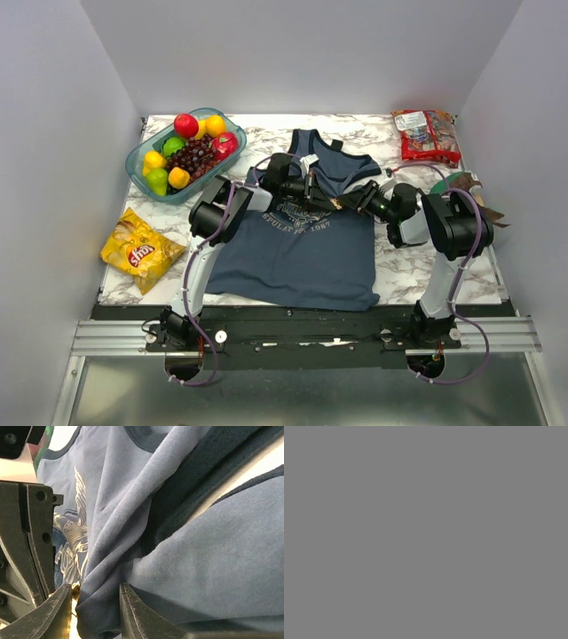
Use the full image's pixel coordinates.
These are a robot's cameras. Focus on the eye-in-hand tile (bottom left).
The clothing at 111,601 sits 0.01 metres from the gripper's fingertips.
